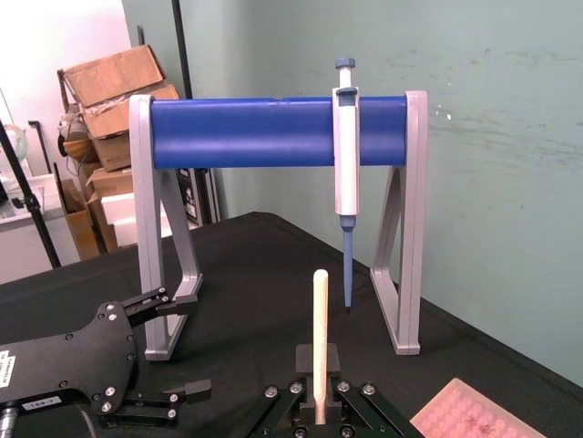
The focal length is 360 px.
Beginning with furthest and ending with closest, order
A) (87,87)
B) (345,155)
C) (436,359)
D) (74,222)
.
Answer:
(74,222) > (87,87) > (436,359) > (345,155)

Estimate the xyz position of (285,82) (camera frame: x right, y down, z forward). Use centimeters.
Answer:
(-2.8, -41.4, 104.2)

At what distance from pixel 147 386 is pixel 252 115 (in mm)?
299

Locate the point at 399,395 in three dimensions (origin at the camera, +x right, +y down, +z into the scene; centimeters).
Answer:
(10.4, 17.0, 35.5)

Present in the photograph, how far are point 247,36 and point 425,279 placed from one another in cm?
91.4

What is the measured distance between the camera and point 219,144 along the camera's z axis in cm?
36.2

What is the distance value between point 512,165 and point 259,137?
0.477 m

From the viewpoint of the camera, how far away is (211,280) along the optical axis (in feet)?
1.793

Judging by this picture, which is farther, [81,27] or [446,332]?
[81,27]

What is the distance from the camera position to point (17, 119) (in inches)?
79.56

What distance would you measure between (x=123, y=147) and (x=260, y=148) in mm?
1408

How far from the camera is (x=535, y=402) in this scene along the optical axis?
34.4 centimetres

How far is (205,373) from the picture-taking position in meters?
0.385

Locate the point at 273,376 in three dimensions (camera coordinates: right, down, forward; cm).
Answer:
(-2.3, 16.1, 38.0)

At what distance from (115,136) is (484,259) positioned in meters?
1.458

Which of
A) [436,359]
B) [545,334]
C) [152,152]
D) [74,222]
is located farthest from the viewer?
[74,222]

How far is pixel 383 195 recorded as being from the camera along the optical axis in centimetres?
86.0

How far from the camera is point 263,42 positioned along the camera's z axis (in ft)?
3.531

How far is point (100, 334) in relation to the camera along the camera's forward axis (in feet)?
0.873

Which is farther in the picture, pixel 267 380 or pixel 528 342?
pixel 528 342

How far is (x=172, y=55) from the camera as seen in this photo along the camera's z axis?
1.716m

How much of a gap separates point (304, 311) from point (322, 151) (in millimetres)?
222

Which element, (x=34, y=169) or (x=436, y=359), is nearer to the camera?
(x=436, y=359)
